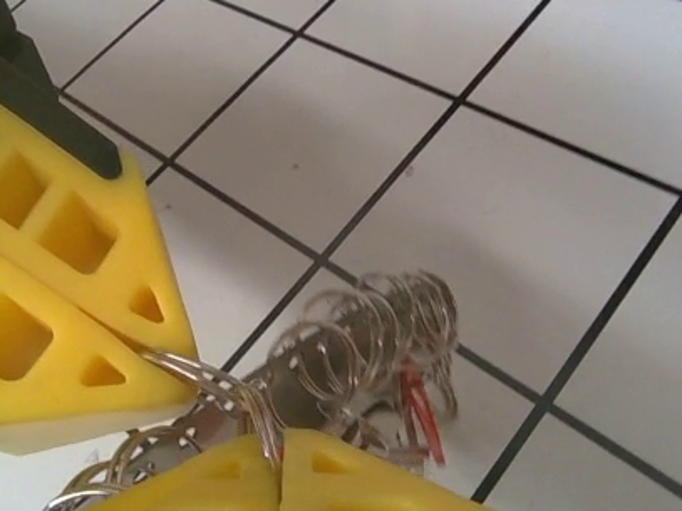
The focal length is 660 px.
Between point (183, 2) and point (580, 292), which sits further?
point (183, 2)

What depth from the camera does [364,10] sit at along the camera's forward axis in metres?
0.350

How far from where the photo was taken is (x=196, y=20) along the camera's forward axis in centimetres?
37.1

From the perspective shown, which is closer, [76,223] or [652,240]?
[76,223]

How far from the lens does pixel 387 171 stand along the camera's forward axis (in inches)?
11.58

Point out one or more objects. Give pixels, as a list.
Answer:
- keyring [384, 337]

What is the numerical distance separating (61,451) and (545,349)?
18.6 cm

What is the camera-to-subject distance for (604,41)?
310mm

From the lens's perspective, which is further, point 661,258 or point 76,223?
point 661,258

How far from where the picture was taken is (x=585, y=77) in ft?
0.989

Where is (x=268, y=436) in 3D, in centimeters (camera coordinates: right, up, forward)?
(-1.0, -2.4, 8.8)

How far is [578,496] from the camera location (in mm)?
219

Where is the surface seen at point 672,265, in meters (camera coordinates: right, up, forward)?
(0.118, -0.003, 0.252)

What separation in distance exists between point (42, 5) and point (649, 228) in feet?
1.234

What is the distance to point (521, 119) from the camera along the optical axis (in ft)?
0.971

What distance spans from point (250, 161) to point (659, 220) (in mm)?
172

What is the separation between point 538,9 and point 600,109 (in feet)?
0.231

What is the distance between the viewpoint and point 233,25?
14.26 inches
